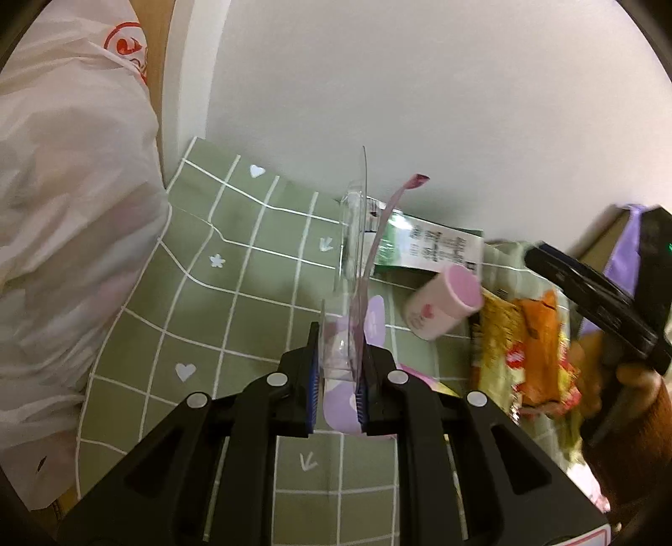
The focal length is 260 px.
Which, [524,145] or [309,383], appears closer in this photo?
[309,383]

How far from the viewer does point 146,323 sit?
0.164 metres

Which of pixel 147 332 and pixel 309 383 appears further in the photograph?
pixel 147 332

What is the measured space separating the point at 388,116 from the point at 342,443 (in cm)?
32.1

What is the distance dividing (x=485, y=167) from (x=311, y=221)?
238 mm

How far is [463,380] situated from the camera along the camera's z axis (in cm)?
24.9

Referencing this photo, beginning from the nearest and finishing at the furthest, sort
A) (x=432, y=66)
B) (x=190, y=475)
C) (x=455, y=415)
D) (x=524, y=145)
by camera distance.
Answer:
1. (x=190, y=475)
2. (x=455, y=415)
3. (x=432, y=66)
4. (x=524, y=145)

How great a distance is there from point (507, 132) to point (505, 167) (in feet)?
0.177

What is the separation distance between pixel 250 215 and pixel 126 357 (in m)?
0.180

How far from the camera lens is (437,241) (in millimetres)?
324

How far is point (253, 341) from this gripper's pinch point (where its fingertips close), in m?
0.091

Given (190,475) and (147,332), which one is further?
(147,332)

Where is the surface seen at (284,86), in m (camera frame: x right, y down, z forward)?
(-0.053, -0.201, 0.222)

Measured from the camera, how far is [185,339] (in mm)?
172

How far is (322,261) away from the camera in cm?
26.1

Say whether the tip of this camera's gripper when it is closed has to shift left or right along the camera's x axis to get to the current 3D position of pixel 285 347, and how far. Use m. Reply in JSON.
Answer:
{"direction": "left", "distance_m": 0.039}

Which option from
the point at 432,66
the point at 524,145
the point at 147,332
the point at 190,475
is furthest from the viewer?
the point at 524,145

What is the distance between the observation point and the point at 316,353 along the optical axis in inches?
3.86

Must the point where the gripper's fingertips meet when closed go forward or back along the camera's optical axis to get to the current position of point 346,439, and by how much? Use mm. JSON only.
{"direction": "forward", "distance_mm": 42}

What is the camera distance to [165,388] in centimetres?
14.6

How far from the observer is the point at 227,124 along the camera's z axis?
0.254 metres

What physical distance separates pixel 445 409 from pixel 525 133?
0.344 meters

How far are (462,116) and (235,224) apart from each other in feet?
0.916

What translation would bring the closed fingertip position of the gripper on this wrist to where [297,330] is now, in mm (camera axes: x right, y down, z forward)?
(-30, 12, 83)

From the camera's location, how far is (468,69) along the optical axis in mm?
185

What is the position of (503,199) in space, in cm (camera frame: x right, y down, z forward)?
(24.8, -11.0, 31.2)

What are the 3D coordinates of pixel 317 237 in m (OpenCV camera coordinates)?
(-0.018, -0.040, 0.275)
